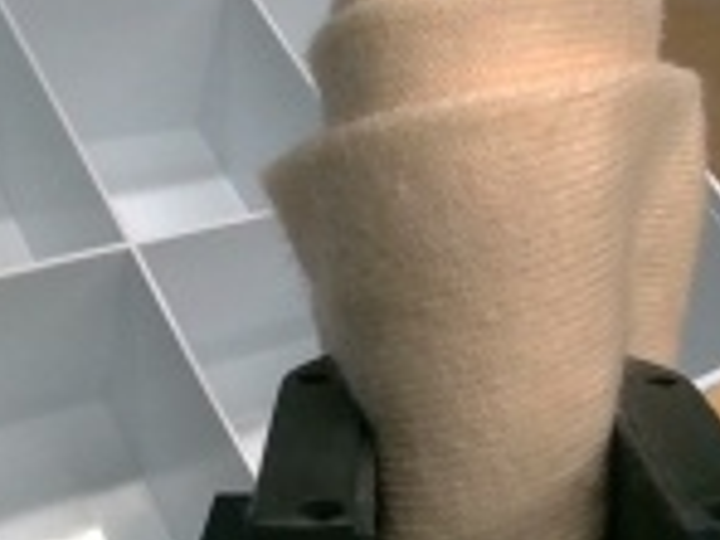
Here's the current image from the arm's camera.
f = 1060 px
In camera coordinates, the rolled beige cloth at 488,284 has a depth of 3 inches.
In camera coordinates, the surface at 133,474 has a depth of 9 inches.
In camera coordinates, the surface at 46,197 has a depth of 10 inches.
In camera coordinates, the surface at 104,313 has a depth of 9 inches.
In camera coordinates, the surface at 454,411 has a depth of 3 inches.
